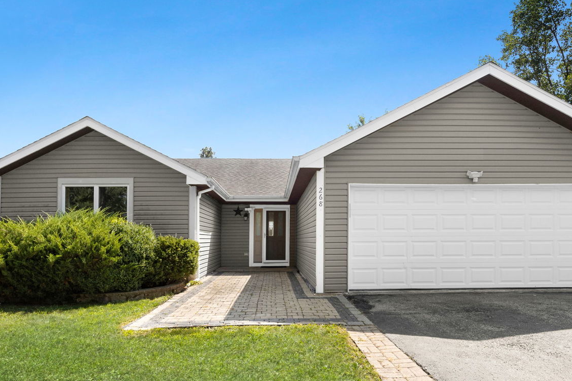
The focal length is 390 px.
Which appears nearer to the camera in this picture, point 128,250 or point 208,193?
point 128,250

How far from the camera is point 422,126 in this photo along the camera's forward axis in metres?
8.28

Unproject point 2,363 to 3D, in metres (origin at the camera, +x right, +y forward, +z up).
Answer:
(-2.92, 3.89, -1.79)

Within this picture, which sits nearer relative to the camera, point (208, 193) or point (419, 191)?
point (419, 191)

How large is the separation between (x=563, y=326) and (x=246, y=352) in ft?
15.0

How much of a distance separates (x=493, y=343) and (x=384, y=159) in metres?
4.41

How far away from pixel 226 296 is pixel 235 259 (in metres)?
6.74

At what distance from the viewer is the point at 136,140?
9.99 m

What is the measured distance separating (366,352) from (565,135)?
7.21 m

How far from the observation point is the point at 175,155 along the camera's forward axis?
19994 mm

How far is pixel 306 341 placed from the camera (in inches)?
176

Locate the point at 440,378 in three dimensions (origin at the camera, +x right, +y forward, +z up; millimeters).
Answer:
(1415, 3415, -1724)

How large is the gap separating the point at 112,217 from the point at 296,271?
654 centimetres

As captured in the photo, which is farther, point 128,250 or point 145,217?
point 145,217

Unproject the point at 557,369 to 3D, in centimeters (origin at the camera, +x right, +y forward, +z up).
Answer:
(269, 368, -177)

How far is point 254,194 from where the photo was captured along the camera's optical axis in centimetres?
1366

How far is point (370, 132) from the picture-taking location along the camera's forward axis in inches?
316

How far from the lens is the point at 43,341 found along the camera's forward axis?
4.64m

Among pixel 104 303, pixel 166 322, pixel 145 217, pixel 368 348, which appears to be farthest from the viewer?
pixel 145 217

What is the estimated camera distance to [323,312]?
6.24 metres

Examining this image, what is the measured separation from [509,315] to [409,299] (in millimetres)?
1758

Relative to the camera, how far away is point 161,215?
33.5ft

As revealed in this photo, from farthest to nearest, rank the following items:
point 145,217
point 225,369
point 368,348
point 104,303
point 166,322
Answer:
point 145,217 → point 104,303 → point 166,322 → point 368,348 → point 225,369
